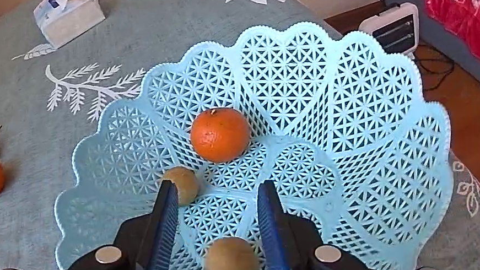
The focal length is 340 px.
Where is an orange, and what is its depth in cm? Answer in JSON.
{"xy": [219, 131], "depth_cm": 21.7}
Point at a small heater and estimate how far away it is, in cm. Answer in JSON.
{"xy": [394, 27], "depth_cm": 122.1}
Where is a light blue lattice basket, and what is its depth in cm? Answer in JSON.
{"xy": [351, 144], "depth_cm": 19.8}
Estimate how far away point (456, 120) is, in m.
1.014
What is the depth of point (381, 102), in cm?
18.5
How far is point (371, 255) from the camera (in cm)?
13.0
